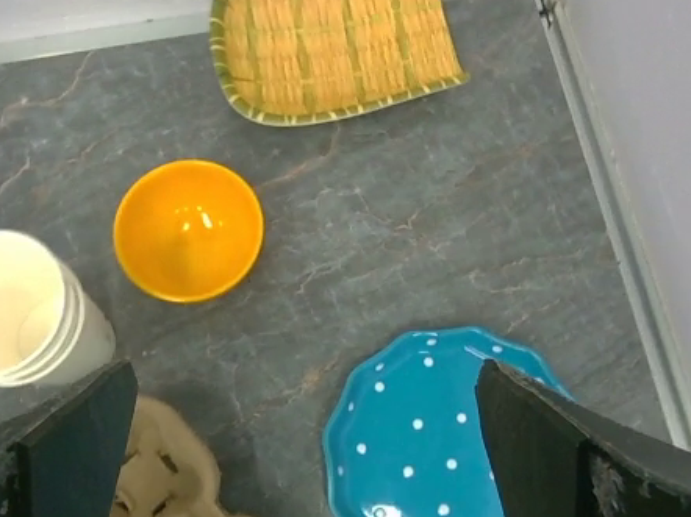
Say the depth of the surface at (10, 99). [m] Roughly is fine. Around 0.54 m
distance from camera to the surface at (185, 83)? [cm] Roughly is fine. Around 56 cm
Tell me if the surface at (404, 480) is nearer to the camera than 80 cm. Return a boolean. True
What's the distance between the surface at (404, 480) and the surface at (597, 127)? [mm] Around 358 mm
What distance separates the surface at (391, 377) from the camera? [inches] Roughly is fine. Around 19 in
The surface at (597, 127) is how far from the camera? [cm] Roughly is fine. Around 57 cm
